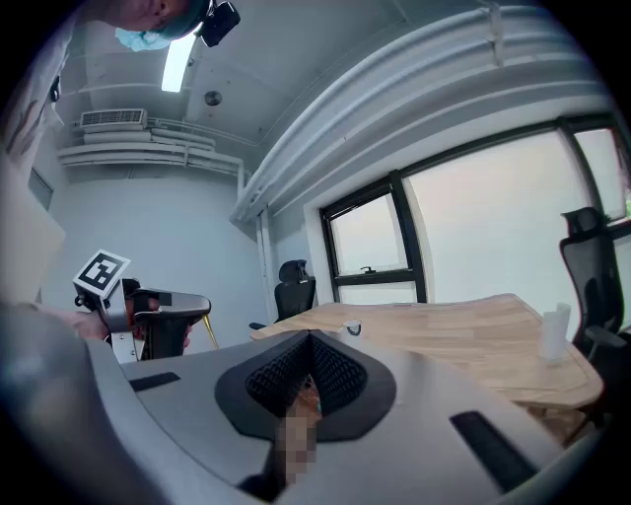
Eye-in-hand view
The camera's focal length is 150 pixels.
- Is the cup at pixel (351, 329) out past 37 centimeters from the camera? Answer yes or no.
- yes
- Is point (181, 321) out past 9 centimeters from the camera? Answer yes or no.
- yes
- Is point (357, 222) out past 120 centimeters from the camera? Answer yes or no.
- yes
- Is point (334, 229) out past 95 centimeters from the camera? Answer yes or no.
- yes
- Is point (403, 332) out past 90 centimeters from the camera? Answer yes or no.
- no
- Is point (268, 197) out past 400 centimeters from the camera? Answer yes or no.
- no
